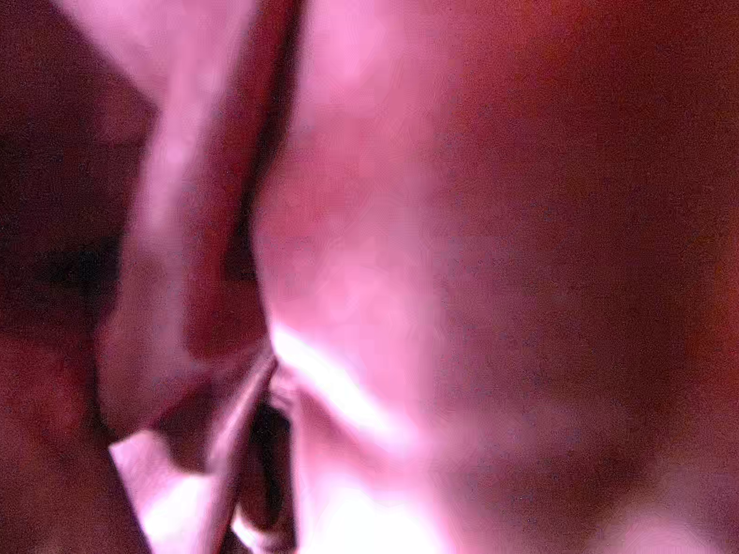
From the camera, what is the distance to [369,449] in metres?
0.051

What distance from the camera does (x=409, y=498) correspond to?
2.09 inches

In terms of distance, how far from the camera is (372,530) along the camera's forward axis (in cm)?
6.3

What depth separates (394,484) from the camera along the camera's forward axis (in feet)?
0.178

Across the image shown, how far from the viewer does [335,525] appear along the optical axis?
0.198ft

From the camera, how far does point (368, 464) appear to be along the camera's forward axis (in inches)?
2.11

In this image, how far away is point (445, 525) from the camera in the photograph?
48 mm

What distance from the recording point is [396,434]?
4.8 centimetres
